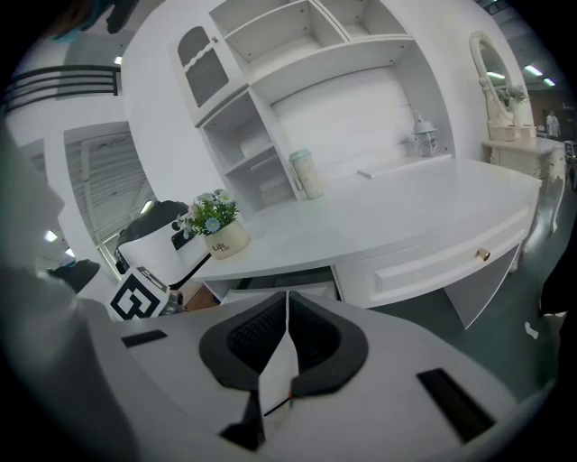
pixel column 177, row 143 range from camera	74.9 cm
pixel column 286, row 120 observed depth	58.9 cm
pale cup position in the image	column 306, row 172
